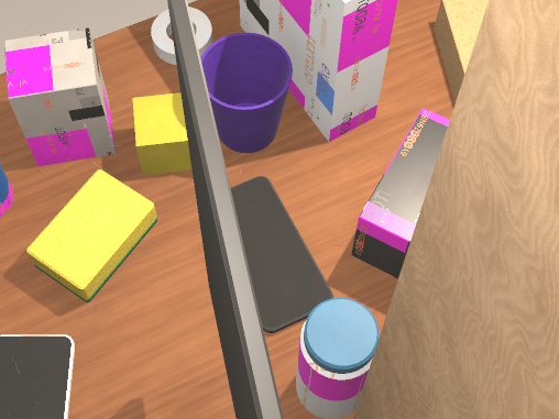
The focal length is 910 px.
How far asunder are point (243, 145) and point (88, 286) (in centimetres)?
20.4

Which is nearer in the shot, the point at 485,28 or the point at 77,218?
the point at 485,28

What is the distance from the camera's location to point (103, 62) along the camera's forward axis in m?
0.95

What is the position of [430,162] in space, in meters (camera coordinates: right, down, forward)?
(0.134, -0.042, 0.808)

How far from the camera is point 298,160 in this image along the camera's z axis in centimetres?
90.0

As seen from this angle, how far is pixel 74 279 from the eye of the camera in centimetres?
80.1

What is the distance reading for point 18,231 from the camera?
0.86 metres

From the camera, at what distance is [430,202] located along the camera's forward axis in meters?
0.42

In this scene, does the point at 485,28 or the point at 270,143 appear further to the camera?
the point at 270,143

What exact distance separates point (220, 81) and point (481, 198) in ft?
1.86

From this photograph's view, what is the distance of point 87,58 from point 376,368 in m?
0.39

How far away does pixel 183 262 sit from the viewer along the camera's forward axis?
0.85m

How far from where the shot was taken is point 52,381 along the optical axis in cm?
78.6

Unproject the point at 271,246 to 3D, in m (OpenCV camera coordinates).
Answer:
(-0.008, 0.035, 0.847)

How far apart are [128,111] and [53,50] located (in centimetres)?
13.1

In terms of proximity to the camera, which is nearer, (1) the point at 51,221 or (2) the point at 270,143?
(1) the point at 51,221

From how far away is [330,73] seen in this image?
0.82m
